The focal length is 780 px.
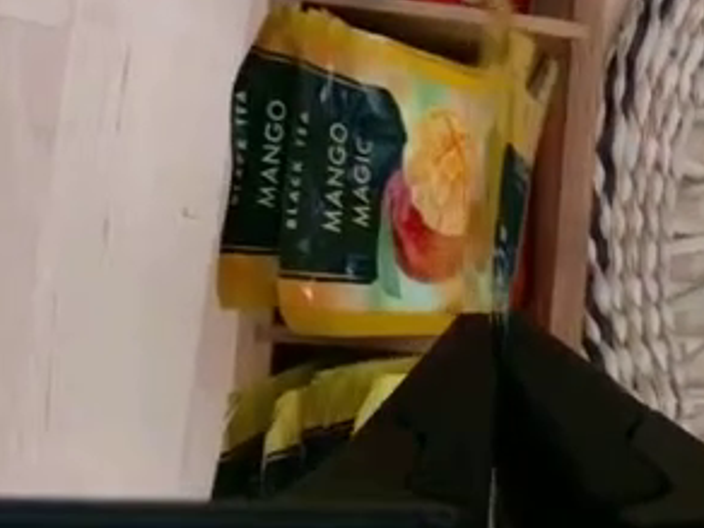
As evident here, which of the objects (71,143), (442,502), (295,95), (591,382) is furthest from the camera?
(71,143)

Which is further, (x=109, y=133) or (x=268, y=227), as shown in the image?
(x=109, y=133)

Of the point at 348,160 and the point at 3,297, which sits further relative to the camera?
the point at 3,297

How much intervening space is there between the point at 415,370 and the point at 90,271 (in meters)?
0.160

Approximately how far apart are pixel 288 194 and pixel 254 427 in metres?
0.046

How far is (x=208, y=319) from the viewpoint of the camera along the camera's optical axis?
8.93 inches

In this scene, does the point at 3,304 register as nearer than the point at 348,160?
No

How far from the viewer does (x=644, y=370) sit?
0.228 metres

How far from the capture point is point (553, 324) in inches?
7.23

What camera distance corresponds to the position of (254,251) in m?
0.165

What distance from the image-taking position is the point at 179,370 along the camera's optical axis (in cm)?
22.7

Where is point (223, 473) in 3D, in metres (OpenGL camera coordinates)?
(-0.024, -0.039, -0.153)

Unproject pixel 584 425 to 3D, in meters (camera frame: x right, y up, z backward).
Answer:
(0.021, -0.015, -0.071)

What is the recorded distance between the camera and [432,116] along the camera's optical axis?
0.180 metres

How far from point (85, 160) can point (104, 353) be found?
0.054m

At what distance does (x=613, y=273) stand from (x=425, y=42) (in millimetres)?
93

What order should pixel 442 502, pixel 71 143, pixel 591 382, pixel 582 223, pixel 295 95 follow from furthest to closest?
pixel 71 143, pixel 582 223, pixel 295 95, pixel 591 382, pixel 442 502

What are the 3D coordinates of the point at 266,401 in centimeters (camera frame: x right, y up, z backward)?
(-1.7, -2.7, -15.9)

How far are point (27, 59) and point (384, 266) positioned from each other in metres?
0.123

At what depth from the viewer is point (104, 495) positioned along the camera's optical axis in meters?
0.228

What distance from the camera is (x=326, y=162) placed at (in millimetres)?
164

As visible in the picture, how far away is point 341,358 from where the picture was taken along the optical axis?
0.173 meters

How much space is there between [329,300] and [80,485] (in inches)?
4.29
